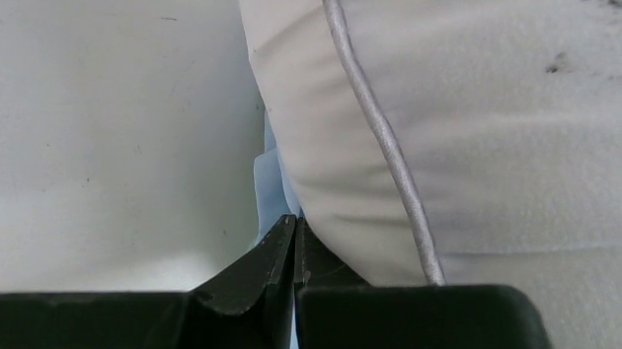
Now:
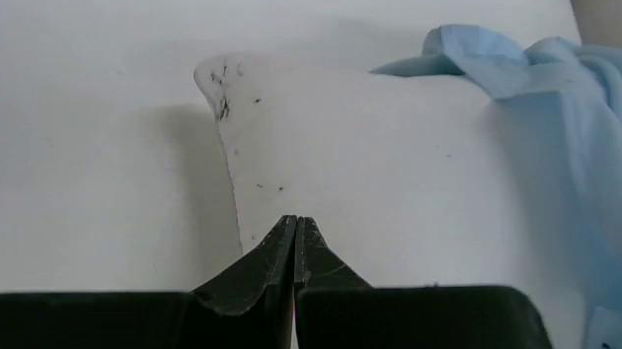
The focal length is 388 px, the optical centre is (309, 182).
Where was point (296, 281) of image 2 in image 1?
on the gripper
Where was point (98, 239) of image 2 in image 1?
[65, 90]
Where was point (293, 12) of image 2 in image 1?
out of view
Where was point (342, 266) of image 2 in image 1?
on the gripper
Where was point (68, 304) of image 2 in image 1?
on the gripper
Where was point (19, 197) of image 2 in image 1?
out of view
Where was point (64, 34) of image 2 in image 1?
out of view
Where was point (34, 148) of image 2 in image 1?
out of view
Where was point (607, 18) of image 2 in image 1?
out of view
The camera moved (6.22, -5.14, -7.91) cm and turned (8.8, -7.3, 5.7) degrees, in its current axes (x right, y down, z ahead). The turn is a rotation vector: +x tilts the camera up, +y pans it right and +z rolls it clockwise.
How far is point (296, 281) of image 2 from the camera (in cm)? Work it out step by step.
In image 1: it moves with the camera, so can't triangulate
Estimated depth ≈ 8.5 cm
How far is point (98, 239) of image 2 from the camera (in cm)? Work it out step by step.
In image 1: (65, 90)
Lens distortion: small
With the camera's turn undone = (65, 90) rotated by (-8.8, 7.3, -5.7) degrees = (129, 175)
Parallax in y = 175 - 239 = -64 px
Pixels from centre = 175 - 182 = -7 px
Depth = (focal length · move down - pixels from centre · move ahead) / parallax = (388 · (-5.14) - (-7) · (-7.91)) / (-64) = (-1994.32 - 55.37) / (-64) = -2049.69 / (-64) = 32.0 cm
